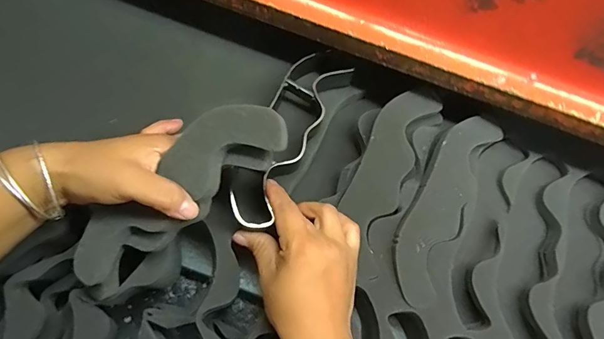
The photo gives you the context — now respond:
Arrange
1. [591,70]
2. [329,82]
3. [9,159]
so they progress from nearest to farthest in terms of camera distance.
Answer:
[9,159] < [591,70] < [329,82]

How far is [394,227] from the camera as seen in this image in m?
0.369

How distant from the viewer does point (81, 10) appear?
17.45 inches

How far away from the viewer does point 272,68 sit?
1.455ft

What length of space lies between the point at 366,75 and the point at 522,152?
0.616 ft

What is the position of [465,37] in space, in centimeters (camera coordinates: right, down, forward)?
(14.5, -11.7, 34.7)

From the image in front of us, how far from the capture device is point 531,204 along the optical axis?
40.5cm

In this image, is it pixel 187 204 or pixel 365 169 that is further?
pixel 365 169

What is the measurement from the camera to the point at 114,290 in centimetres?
33.2

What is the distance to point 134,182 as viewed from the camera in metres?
0.280

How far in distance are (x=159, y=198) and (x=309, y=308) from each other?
0.136 m

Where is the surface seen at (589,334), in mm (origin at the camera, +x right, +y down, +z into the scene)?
(265, 152, 361)

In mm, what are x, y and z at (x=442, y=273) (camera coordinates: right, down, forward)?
(128, 95, 358)

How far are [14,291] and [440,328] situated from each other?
37.0 centimetres

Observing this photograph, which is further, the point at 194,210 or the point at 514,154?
the point at 514,154

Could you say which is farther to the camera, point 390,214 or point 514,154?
point 514,154

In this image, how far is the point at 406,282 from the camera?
1.150ft

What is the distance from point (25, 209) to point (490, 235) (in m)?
0.411

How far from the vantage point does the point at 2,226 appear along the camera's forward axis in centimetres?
28.5

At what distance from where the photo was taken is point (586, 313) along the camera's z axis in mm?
363

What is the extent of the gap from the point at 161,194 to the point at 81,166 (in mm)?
62

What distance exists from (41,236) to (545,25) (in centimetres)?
45.2

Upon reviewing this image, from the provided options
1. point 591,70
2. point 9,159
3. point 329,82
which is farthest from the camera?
point 329,82
